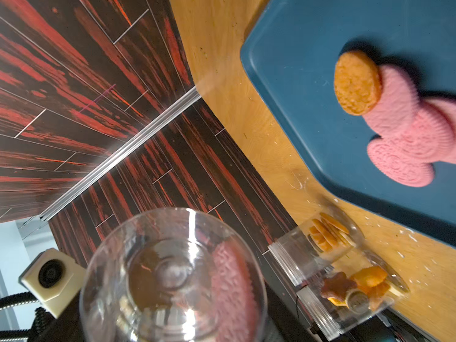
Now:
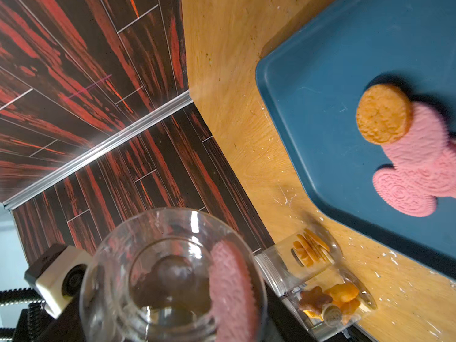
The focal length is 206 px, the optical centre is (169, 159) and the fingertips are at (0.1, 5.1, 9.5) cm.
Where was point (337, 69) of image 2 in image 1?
[309, 43]
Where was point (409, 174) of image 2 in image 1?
[395, 142]
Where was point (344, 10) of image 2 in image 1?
out of view
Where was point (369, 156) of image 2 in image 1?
[359, 128]
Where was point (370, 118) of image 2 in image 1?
[346, 89]
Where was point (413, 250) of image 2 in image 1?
[425, 224]
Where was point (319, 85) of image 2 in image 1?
[298, 62]
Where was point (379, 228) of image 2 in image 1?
[389, 204]
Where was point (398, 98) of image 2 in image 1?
[364, 64]
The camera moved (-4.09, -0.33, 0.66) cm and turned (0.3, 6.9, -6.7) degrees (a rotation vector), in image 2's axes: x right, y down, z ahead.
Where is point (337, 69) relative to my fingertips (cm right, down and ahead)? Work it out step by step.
Match in image 1: (309, 43)
Lens distortion: small
Corrected for the turn = (309, 43) rotated by (-0.3, -6.9, 6.7) degrees = (286, 67)
Shift in x = 286 - 337 = -51 px
Pixels from centre = 286 - 169 = 117 px
Depth = (focal length × move right - pixels from centre × move ahead) / shift = (206 × (-4.09) - 117 × 0.66) / (-51) = (-842.54 - 77.22) / (-51) = -919.76 / (-51) = 18.0 cm
Right of the camera ≈ 14.7 cm
Down from the camera ≈ -7.4 cm
Offset = (right, down, depth) - fingertips = (14.7, -7.4, 18.0) - (0.1, 5.1, 9.5) = (14.6, -12.5, 8.5) cm
Would closing now pinch that exact spot? no
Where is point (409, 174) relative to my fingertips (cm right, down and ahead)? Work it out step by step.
Match in image 1: (395, 142)
Lens distortion: small
Corrected for the turn = (395, 142) rotated by (-0.3, -6.9, 6.7) degrees = (347, 167)
Shift in x = 347 - 409 = -62 px
Pixels from centre = 347 - 169 = 178 px
Depth = (focal length × move right - pixels from centre × move ahead) / shift = (206 × (-4.09) - 178 × 0.66) / (-62) = (-842.54 - 117.48) / (-62) = -960.02 / (-62) = 15.5 cm
Right of the camera = (x - centre x) × depth / focal length = (409 - 169) × 15.5 / 206 = 18.1 cm
Down from the camera = (y - centre y) × depth / focal length = (174 - 159) × 15.5 / 206 = 1.1 cm
Offset = (right, down, depth) - fingertips = (18.1, 1.1, 15.5) - (0.1, 5.1, 9.5) = (18.0, -4.0, 6.0) cm
Would closing now pinch that exact spot? no
